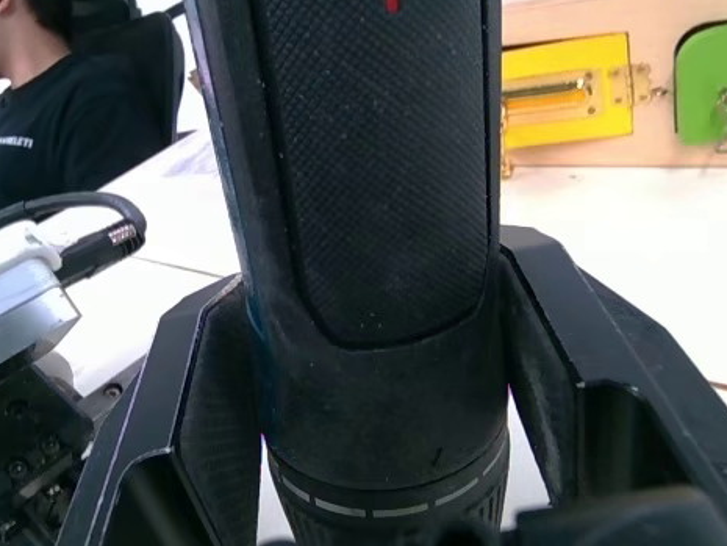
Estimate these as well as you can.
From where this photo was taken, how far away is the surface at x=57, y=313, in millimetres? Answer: Depth: 146 millimetres.
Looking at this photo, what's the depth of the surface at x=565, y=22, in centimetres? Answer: Around 37.5 centimetres.
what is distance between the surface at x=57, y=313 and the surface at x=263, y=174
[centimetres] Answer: Roughly 10.6 centimetres.
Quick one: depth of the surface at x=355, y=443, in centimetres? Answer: The camera is 8.1 centimetres from the surface at x=355, y=443.
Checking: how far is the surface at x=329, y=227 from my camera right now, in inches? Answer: 2.6 inches or so.
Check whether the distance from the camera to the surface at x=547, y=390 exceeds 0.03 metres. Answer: Yes.
